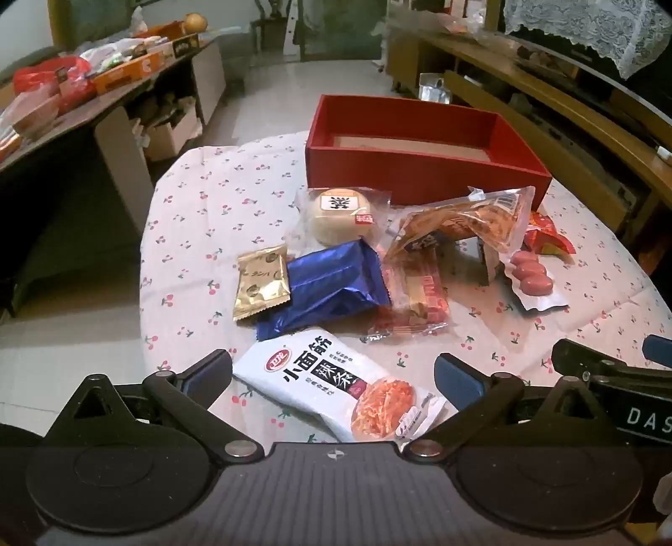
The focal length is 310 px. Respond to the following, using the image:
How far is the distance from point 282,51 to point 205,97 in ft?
7.035

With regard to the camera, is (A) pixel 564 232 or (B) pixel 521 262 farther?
(A) pixel 564 232

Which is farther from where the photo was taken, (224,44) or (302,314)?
(224,44)

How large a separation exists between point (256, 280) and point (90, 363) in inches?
22.01

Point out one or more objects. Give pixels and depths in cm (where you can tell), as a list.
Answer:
- white noodle-snack packet (336, 387): 19.9 cm
- empty red box (424, 177): 31.3 cm
- blue foil pack (332, 286): 23.3 cm
- cluttered dark side table (66, 168)
- sausage pack (531, 275): 26.5 cm
- wrapped round bun (342, 214): 27.5 cm

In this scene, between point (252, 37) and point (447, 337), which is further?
point (252, 37)

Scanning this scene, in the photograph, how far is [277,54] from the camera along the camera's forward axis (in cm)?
233.4

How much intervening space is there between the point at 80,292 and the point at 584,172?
113.0cm

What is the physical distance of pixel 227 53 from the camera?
3.939 ft

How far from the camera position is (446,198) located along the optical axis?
333 millimetres

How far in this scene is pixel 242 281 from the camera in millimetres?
258

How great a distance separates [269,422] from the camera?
19.7 centimetres

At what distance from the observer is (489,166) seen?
29.2 cm

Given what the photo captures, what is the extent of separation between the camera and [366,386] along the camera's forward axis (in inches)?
7.82

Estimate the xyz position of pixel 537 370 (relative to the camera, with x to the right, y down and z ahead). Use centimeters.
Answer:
(17.0, 7.6, 21.8)

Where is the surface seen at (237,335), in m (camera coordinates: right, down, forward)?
(-0.081, 0.043, 0.240)

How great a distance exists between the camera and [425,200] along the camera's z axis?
338mm

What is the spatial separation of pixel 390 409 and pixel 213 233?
0.821ft
